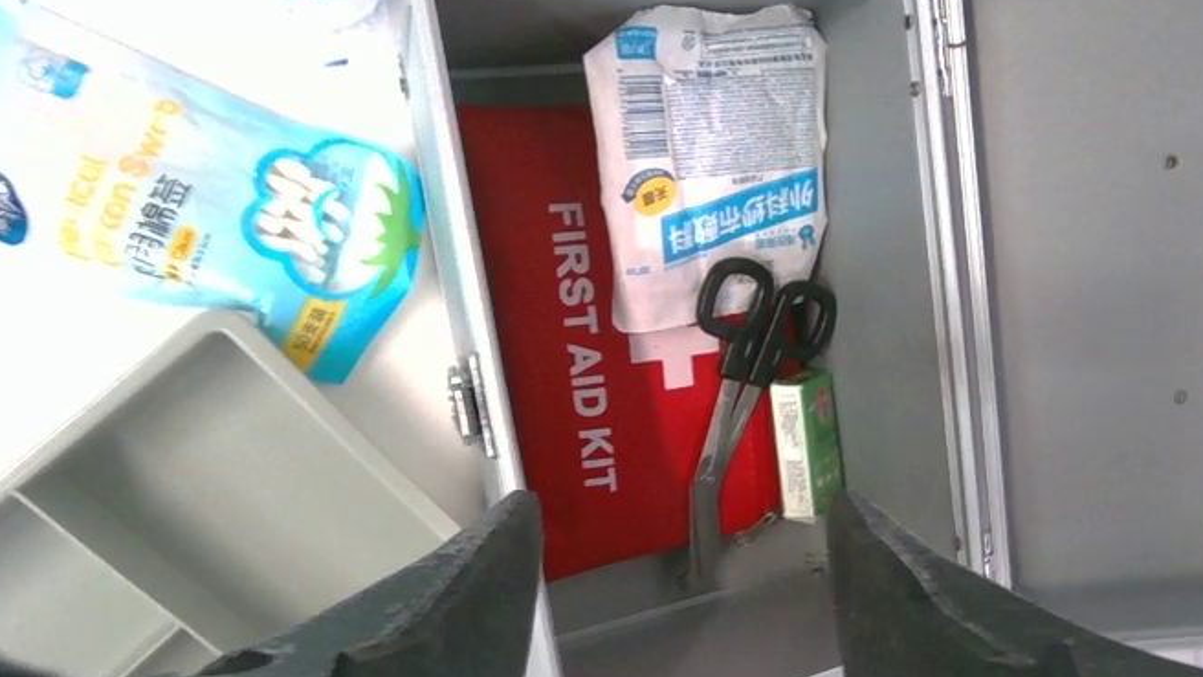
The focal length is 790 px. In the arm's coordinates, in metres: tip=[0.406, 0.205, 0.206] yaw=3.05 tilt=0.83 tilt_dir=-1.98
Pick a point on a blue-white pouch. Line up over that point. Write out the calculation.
Blue-white pouch: at (94, 164)
Where the gripper would land: (546, 415)
Gap right in the picture ~ -0.149 m
Gap up in the picture ~ 0.089 m
Picture right, in the arm's axes = (cos(yaw), sin(yaw)) = (cos(3.05), sin(3.05)) = (-0.996, 0.091)
Picture up, in the arm's axes = (-sin(yaw), cos(yaw)) = (-0.091, -0.996)
Move = gap right * picture right + gap up * picture up = -0.149 * (-0.996, 0.091) + 0.089 * (-0.091, -0.996) = (0.140, -0.102) m
New position = tip + move = (0.406, 0.205) + (0.140, -0.102) = (0.546, 0.103) m
Distance to move = sqrt(0.140**2 + (-0.102)**2) = 0.173 m
Lined up before moving (within 0.02 m)? 0.173 >= 0.02, so no
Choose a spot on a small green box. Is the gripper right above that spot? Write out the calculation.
Small green box: at (802, 393)
Where the gripper would land: (546, 415)
Gap right in the picture ~ 0.101 m
Gap up in the picture ~ 0.007 m
Picture right, in the arm's axes = (cos(yaw), sin(yaw)) = (cos(3.05), sin(3.05)) = (-0.996, 0.091)
Picture up, in the arm's axes = (-sin(yaw), cos(yaw)) = (-0.091, -0.996)
Move = gap right * picture right + gap up * picture up = 0.101 * (-0.996, 0.091) + 0.007 * (-0.091, -0.996) = (-0.101, 0.002) m
New position = tip + move = (0.406, 0.205) + (-0.101, 0.002) = (0.305, 0.207) m
Distance to move = sqrt((-0.101)**2 + 0.002**2) = 0.101 m
Lined up (within 0.02 m)? 0.101 >= 0.02, so no
